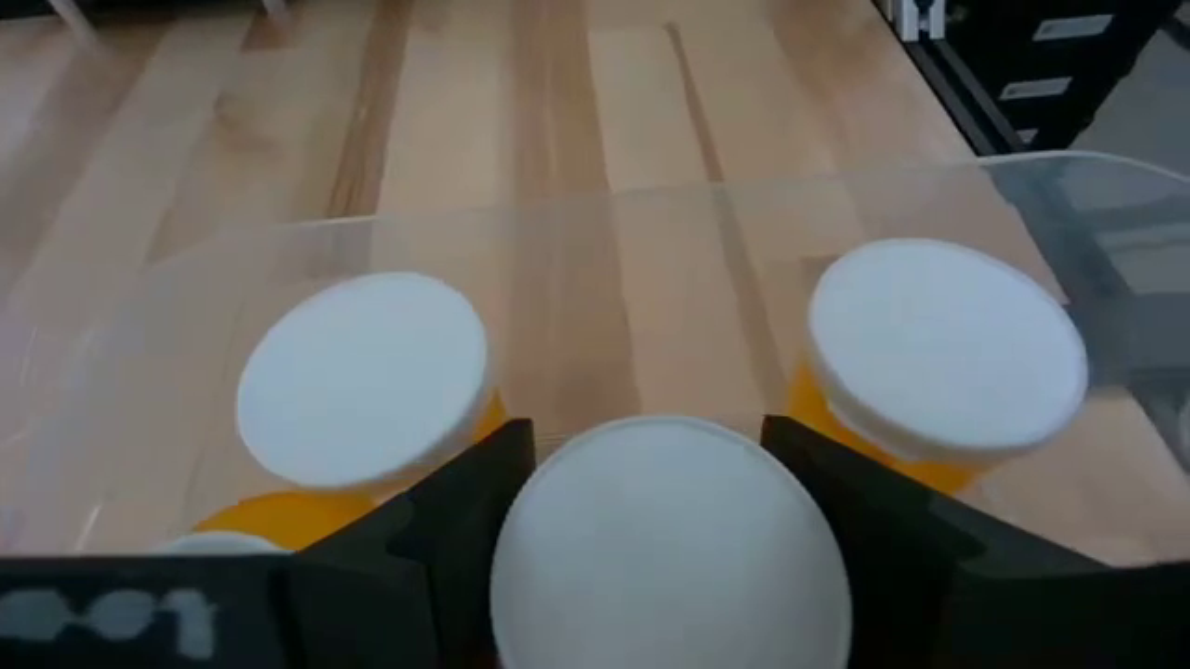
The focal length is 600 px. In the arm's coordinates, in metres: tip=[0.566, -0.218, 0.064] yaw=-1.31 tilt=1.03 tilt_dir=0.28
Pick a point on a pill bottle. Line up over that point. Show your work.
Pill bottle: at (672, 539)
Where the gripper would land: (647, 554)
Gap right in the image: about 0.000 m
Gap up in the image: about -0.029 m (as if seen from straight overhead; perspective puts the point's pixel above the landing spot)
Image right, in the arm's axes = (cos(yaw), sin(yaw)) = (cos(-1.31), sin(-1.31)) = (0.258, -0.966)
Image up, in the arm's axes = (-sin(yaw), cos(yaw)) = (0.966, 0.258)
Move = gap right * image right + gap up * image up = 0.000 * (0.258, -0.966) + (-0.029) * (0.966, 0.258) = (-0.028, -0.007) m
New position = tip + move = (0.566, -0.218) + (-0.028, -0.007) = (0.538, -0.225) m
Distance to move = sqrt((-0.028)^2 + (-0.007)^2) = 0.029 m
Lined up already (within 0.02 m)? 0.029 >= 0.02, so no
